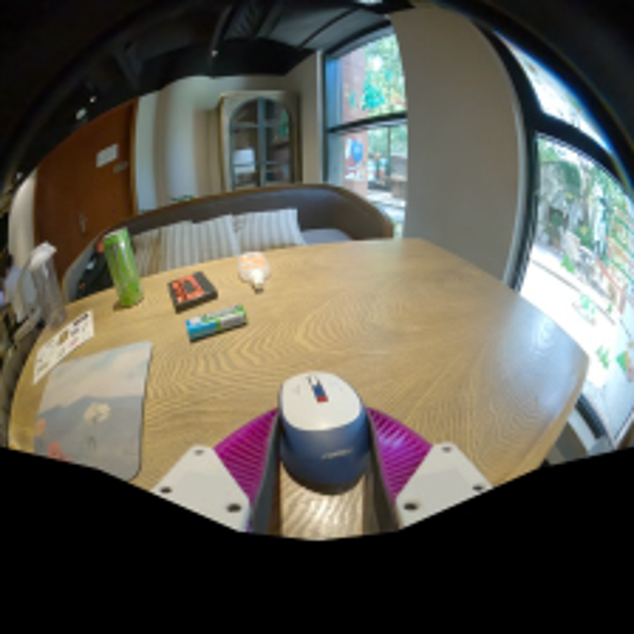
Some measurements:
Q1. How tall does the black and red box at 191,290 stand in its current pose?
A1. Roughly 16 millimetres

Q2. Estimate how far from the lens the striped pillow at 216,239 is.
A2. Roughly 1108 millimetres

